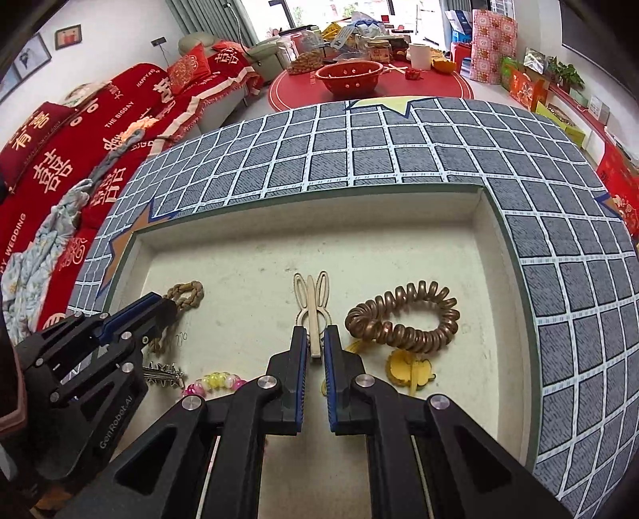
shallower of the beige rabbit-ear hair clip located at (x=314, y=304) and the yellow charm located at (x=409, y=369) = yellow charm
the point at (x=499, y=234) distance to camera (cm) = 10.4
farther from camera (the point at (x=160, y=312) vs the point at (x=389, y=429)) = point at (x=160, y=312)
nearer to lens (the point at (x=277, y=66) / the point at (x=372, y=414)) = point at (x=372, y=414)
